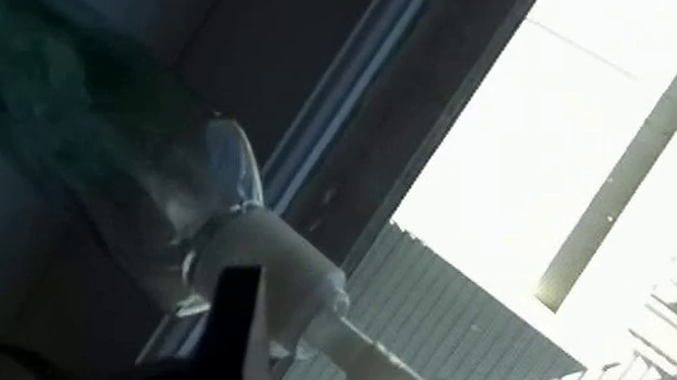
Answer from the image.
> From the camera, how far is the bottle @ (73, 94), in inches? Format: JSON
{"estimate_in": 9.3}
